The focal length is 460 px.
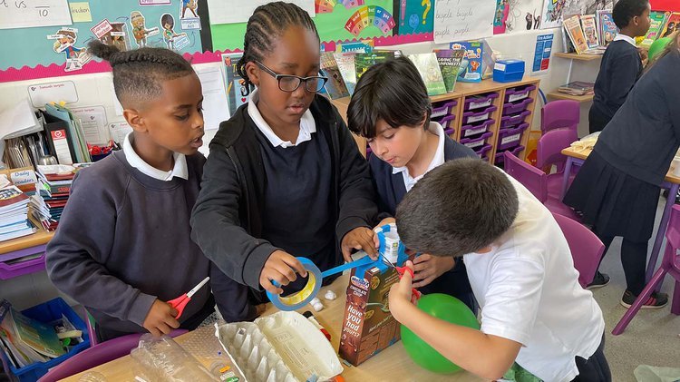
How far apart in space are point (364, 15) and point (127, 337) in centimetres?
228

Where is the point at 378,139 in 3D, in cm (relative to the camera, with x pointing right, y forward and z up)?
(9, 108, 12)

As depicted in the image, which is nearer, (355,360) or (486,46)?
(355,360)

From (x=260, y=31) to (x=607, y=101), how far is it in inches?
119

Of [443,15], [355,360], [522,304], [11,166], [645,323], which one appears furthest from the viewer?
[443,15]

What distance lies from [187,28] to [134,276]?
145 centimetres

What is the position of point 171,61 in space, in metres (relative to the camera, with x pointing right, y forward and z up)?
(-0.41, 1.12, 0.31)

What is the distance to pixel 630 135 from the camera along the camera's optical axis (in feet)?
6.75

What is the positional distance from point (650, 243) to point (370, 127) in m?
2.70

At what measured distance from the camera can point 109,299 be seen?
41.4 inches

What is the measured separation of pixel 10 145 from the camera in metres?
1.85

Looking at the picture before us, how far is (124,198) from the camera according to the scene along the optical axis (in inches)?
43.5

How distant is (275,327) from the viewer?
39.8 inches

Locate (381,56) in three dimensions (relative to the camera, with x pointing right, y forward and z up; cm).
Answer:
(23, 256, 75)

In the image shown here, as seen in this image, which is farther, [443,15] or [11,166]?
[443,15]

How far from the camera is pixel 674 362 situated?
198cm

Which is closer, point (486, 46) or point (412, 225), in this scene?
point (412, 225)

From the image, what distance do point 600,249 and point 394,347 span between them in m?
0.76

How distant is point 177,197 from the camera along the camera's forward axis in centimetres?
118

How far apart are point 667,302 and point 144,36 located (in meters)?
2.88

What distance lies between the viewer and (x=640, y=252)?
2.22 metres

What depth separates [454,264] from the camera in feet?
3.74

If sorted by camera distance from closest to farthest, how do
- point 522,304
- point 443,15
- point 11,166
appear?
point 522,304 < point 11,166 < point 443,15
